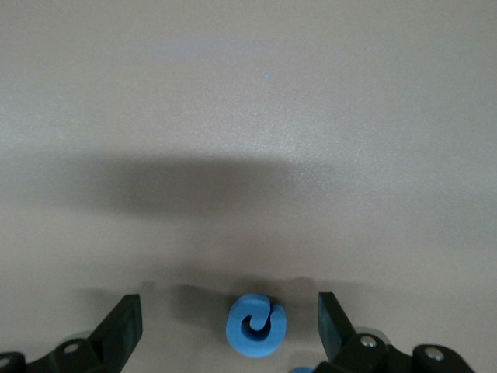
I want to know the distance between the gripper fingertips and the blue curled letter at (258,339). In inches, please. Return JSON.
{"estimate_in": 1.0}
